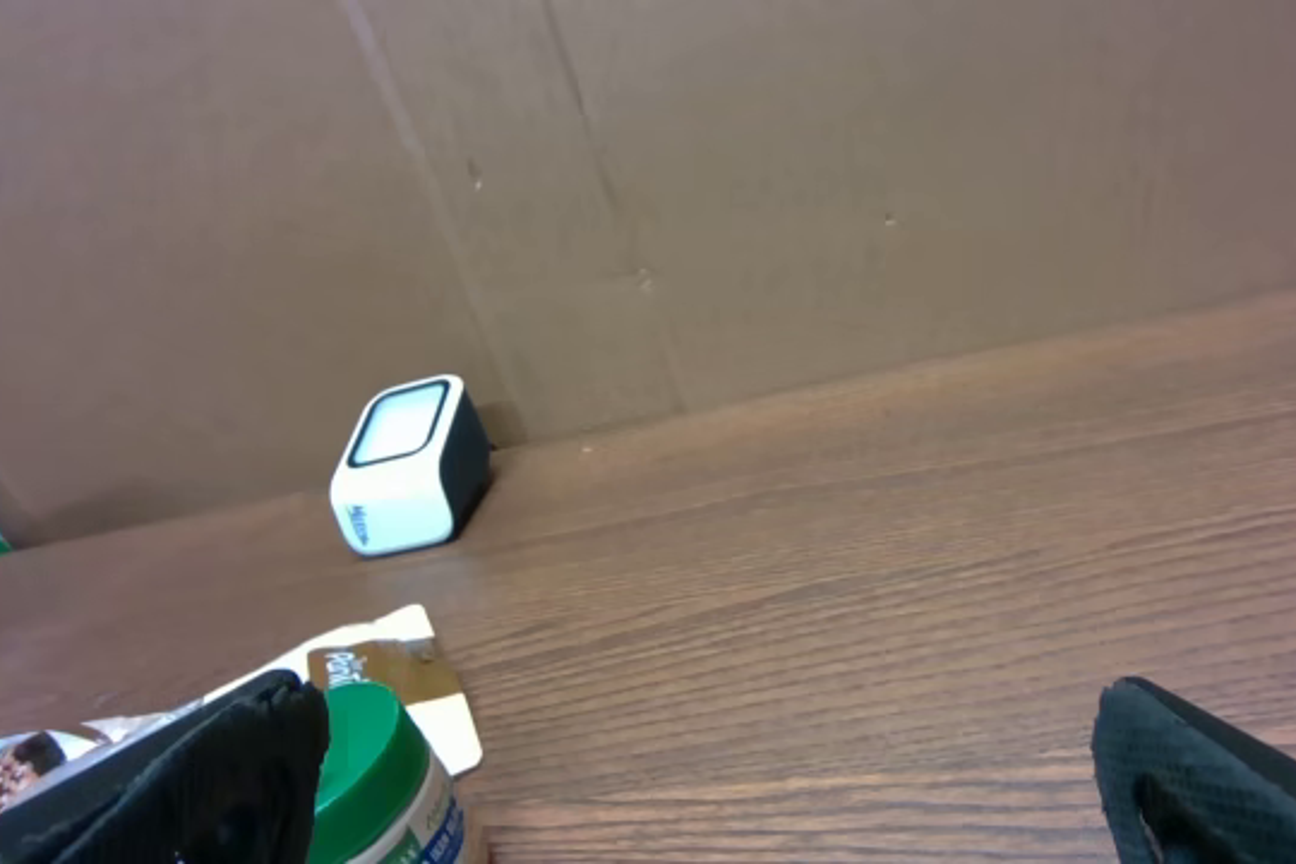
Toward the green-lidded jar, the white barcode scanner must move in the image in this vertical direction: down.
Pushing the green-lidded jar to the white barcode scanner moves it, in depth from the camera, farther
To be horizontally centred in the photo, the white barcode scanner would need to move right.
